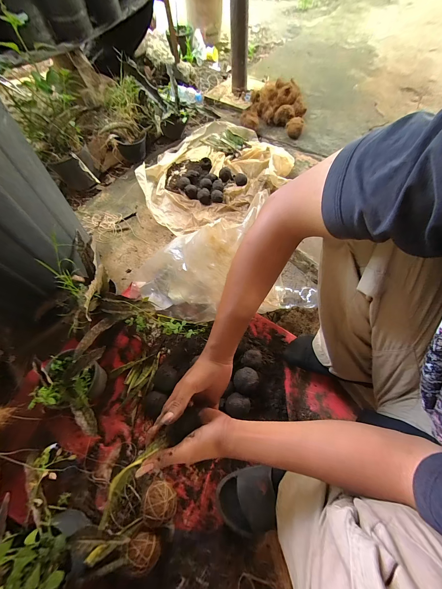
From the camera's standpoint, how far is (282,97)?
46.30 inches

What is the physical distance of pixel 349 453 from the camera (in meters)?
0.292

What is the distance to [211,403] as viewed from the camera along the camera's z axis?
390mm

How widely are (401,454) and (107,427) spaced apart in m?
0.600

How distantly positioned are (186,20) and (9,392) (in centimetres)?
238.5

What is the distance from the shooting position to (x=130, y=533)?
17.54 inches

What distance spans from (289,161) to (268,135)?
30.0 centimetres

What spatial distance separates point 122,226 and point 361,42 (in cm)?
211.5

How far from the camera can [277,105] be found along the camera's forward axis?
118.5 centimetres

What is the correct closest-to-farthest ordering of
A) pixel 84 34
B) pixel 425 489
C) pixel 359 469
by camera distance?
pixel 425 489, pixel 359 469, pixel 84 34

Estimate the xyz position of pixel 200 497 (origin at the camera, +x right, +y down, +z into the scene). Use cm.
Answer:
(-4.6, 44.3, 52.0)

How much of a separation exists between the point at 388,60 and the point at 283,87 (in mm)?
858

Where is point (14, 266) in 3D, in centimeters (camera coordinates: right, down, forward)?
(-46.7, -6.2, 53.8)

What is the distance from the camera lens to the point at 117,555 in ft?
1.386

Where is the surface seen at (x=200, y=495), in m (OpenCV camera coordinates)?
(-0.045, 0.441, 0.522)

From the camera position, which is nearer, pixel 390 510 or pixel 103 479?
pixel 390 510

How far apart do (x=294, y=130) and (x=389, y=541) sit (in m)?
1.345

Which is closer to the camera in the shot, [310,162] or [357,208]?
[357,208]

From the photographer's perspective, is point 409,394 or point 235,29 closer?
point 409,394

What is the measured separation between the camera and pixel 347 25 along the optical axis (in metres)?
1.764

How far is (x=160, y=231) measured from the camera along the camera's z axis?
0.908 m

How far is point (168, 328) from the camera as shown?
2.033ft

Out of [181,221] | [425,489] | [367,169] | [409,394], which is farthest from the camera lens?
[181,221]
